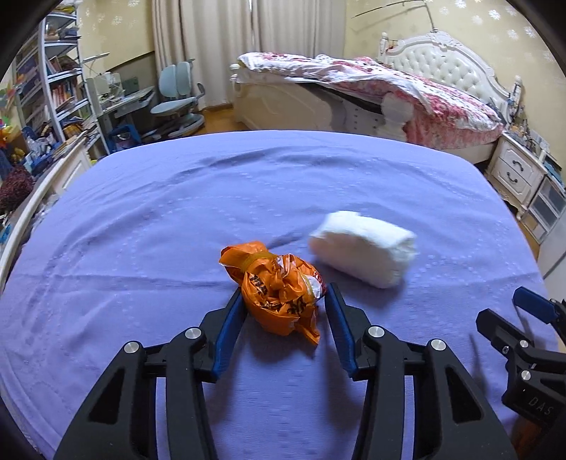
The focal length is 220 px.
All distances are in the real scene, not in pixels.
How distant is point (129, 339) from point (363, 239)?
0.170 m

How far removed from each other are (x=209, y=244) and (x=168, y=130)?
231.5 centimetres

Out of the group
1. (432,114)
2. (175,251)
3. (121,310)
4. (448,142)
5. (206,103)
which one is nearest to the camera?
(121,310)

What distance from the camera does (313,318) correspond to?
10.9 cm

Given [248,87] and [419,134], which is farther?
[248,87]

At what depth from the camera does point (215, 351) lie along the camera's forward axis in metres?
0.068

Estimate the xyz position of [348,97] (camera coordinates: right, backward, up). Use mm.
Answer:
(207, -576, 454)

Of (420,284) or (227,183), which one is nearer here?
(420,284)

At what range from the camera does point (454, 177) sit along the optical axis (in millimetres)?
229

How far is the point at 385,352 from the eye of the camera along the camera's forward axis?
0.062 metres

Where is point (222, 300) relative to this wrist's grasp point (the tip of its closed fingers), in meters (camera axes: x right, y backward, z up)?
(-0.040, -0.004, -0.006)

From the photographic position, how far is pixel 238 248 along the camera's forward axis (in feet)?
0.375

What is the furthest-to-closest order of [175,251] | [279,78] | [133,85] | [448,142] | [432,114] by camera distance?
1. [133,85]
2. [279,78]
3. [448,142]
4. [432,114]
5. [175,251]

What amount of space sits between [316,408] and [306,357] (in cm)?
3.1

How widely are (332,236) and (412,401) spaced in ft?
0.388

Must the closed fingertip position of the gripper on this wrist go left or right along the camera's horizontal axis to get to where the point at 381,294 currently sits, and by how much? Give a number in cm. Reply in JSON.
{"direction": "right", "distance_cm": 6.6}

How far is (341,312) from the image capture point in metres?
0.090

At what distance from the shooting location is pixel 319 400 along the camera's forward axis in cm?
9.2

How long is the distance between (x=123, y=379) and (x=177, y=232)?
0.143 meters

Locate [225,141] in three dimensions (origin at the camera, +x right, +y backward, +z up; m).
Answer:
(-0.087, -0.290, 0.142)

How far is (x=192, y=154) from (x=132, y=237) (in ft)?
0.497

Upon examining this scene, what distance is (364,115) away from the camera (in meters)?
0.624

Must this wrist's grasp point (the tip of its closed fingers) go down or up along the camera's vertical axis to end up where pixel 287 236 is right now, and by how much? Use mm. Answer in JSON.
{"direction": "up", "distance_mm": 36}

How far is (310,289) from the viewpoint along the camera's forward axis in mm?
105

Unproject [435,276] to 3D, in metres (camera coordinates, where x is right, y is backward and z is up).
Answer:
(0.119, -0.139, -0.030)

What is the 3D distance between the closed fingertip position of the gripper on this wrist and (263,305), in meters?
0.033

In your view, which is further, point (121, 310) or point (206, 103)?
point (206, 103)
